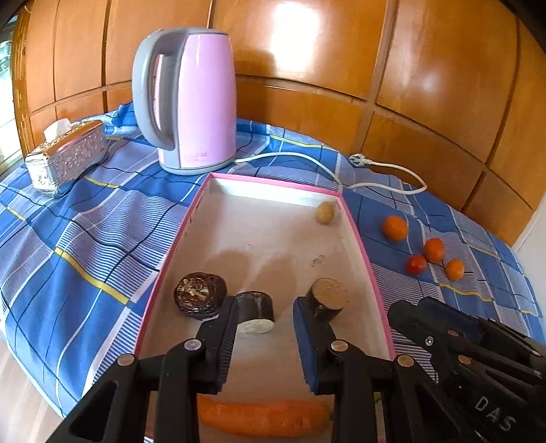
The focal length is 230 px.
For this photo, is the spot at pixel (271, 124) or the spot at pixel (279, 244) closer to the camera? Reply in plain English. The spot at pixel (271, 124) and the spot at pixel (279, 244) differ in depth, and the closer of them is the spot at pixel (279, 244).
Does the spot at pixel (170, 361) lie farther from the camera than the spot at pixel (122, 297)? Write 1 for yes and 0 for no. 0
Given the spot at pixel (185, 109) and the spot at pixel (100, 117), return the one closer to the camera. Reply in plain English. Of the spot at pixel (185, 109) and the spot at pixel (100, 117), the one in front from the camera's view is the spot at pixel (185, 109).
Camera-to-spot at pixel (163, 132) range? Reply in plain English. By my estimate, the spot at pixel (163, 132) is 11.5 in from the camera.
